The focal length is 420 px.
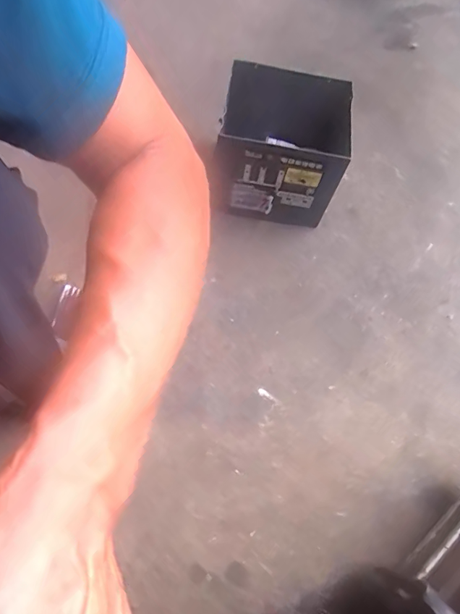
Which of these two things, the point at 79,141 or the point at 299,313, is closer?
the point at 79,141

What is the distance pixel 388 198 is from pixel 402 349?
293 millimetres

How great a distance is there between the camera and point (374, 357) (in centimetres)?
60.4

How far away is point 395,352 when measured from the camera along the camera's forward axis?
612mm

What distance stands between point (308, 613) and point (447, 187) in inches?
28.77

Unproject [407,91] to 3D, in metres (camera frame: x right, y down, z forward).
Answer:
(0.387, -0.469, 0.918)

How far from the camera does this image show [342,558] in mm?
487

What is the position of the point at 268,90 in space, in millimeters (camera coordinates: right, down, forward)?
(58, -322, 629)

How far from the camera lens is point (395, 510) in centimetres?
51.4

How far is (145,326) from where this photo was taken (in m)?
0.209

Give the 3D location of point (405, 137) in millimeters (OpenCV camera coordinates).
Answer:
(368, -354, 884)

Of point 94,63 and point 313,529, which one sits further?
point 313,529

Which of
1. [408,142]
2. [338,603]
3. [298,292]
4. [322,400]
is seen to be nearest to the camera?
[338,603]

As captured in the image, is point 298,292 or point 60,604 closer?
point 60,604

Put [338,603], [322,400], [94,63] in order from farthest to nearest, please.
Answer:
[322,400] > [338,603] > [94,63]

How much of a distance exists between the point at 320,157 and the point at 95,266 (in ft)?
1.478

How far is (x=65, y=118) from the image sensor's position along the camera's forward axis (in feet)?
0.686

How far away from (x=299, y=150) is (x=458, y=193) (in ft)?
1.279

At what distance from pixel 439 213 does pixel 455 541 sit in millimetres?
537

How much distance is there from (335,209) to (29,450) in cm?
65.3

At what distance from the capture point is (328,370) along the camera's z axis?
0.586 metres

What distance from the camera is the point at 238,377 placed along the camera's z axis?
55.2cm

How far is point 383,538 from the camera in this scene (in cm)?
49.9
